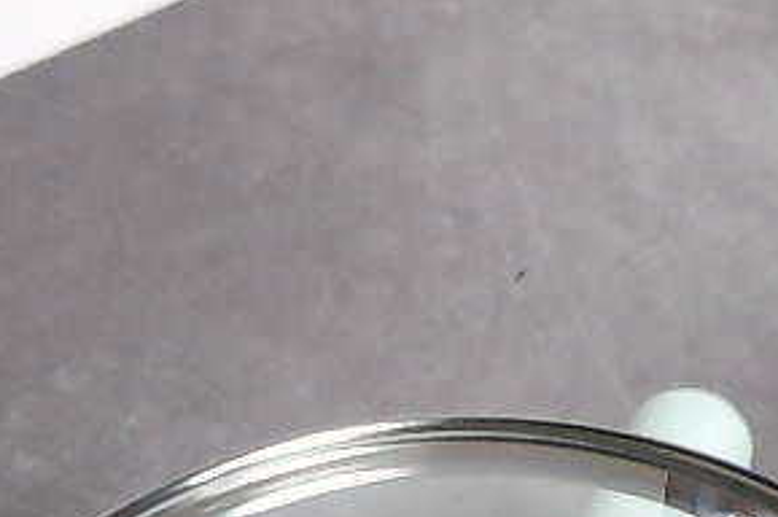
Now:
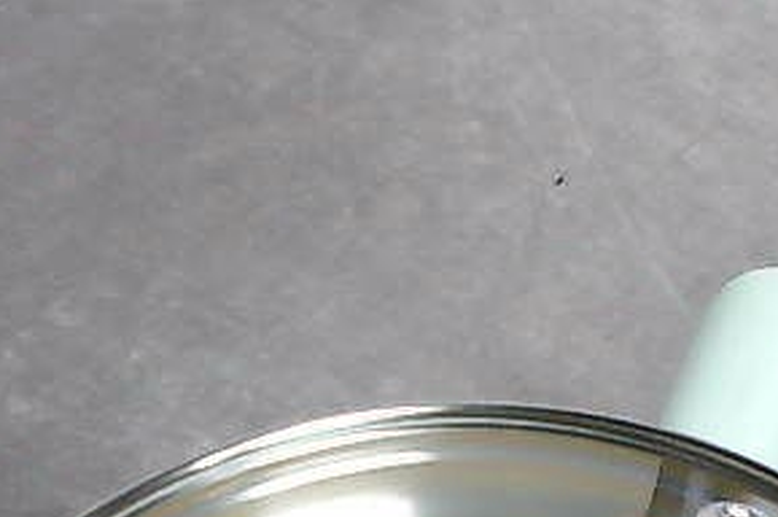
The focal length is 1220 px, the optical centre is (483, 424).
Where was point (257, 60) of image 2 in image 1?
[250, 150]
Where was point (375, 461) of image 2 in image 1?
moved
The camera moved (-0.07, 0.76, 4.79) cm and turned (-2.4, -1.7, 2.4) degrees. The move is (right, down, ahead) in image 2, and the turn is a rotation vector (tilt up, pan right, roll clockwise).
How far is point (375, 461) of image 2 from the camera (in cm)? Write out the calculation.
Match in image 1: it moved, so can't triangulate
Depth ≈ 18.8 cm
